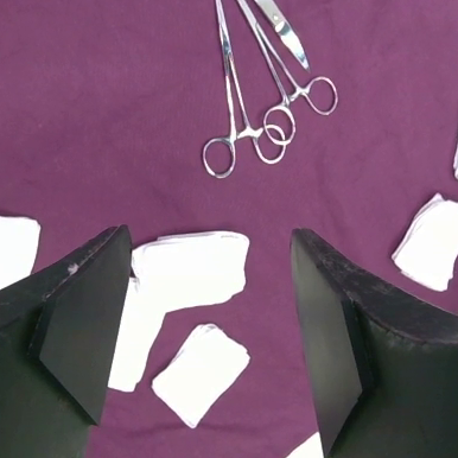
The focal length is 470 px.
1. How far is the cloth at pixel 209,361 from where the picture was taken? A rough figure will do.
The depth is 35 centimeters.
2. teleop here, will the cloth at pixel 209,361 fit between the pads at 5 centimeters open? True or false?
false
